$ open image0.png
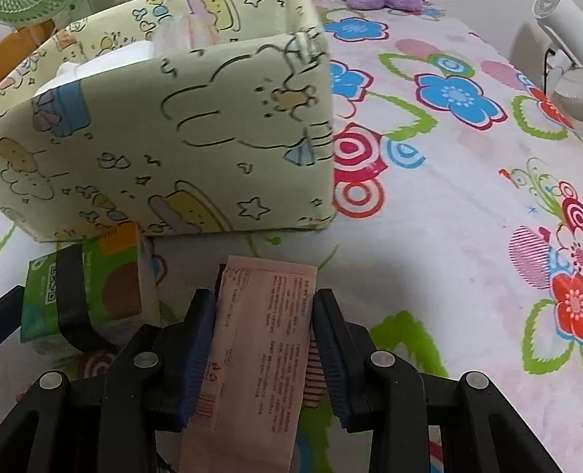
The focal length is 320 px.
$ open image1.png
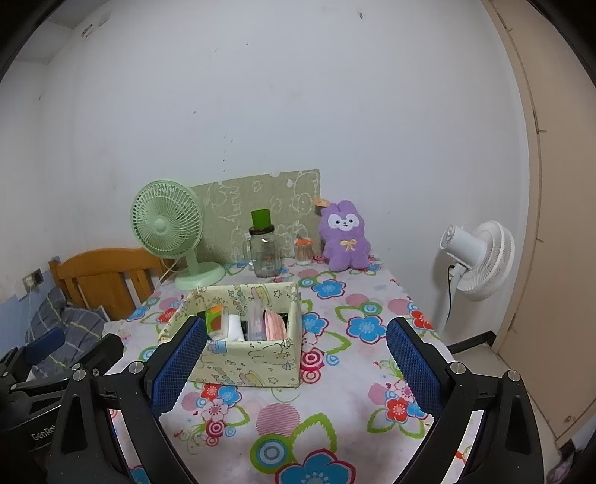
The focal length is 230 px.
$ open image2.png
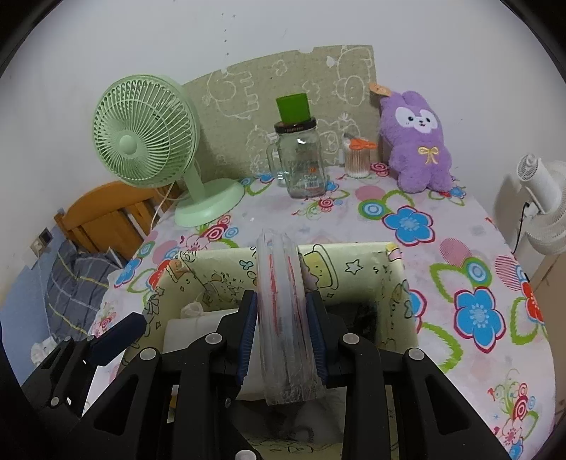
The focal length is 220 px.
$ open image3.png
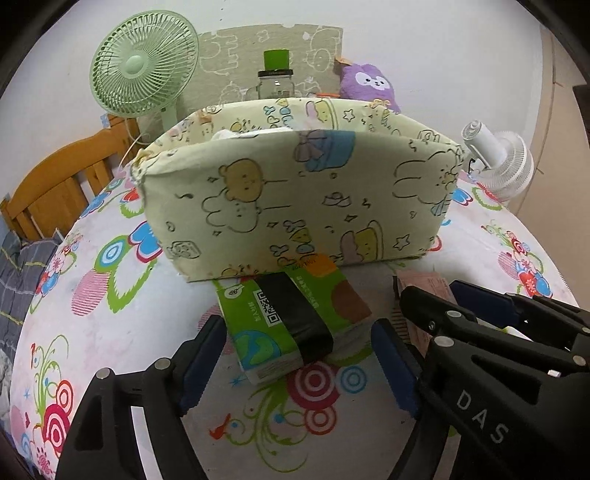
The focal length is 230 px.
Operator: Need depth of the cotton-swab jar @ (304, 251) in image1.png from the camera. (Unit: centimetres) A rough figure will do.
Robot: I'd say 69 cm.
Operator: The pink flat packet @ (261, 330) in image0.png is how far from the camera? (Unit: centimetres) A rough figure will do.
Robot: Approximately 12 cm.
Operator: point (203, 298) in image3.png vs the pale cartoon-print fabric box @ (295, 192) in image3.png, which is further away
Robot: I'd go with point (203, 298) in image3.png.
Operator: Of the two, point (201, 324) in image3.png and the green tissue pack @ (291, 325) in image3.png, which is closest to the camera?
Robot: Looks like the green tissue pack @ (291, 325) in image3.png.
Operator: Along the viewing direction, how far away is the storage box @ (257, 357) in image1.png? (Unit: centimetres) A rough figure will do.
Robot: 27 cm from the camera.
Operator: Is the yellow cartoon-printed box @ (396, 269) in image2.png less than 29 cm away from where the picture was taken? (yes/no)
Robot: yes
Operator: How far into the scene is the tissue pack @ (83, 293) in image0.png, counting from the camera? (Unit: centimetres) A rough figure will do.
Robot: Roughly 12 cm from the viewpoint.
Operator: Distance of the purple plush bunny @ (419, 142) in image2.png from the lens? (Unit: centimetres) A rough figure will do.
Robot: About 30 cm.
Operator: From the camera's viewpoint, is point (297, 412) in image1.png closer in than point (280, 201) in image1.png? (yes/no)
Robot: yes
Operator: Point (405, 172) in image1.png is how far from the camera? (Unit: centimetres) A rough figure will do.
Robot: Roughly 69 cm from the viewpoint.
